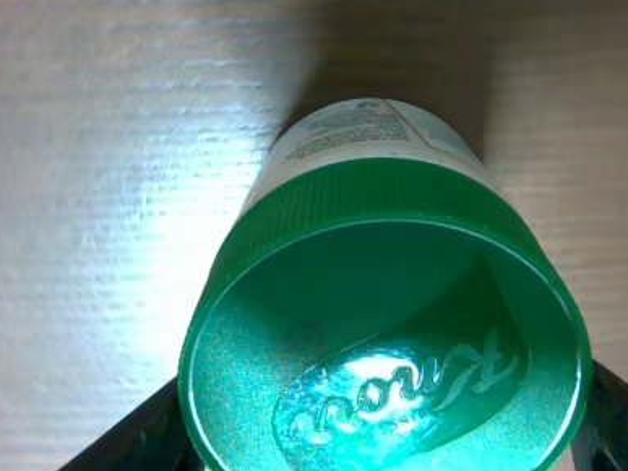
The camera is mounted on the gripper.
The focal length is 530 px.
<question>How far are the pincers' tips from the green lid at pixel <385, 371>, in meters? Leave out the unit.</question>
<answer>0.020</answer>
